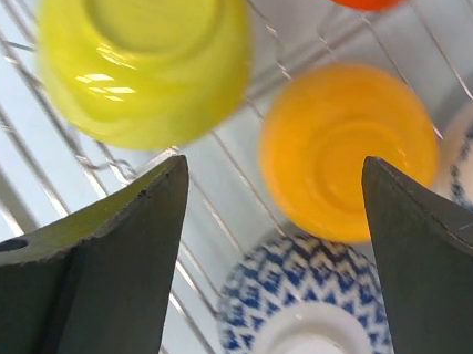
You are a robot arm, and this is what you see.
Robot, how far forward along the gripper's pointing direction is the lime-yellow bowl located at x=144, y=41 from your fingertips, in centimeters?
I'd say 6.0 cm.

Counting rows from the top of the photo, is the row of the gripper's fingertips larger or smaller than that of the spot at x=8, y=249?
The row number is smaller for the gripper's fingertips.

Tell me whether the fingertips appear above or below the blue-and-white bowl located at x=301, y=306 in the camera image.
The fingertips appear above the blue-and-white bowl located at x=301, y=306 in the camera image.

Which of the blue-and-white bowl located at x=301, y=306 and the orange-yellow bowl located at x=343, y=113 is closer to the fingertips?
The orange-yellow bowl is nearer.

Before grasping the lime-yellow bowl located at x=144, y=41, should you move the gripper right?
nope

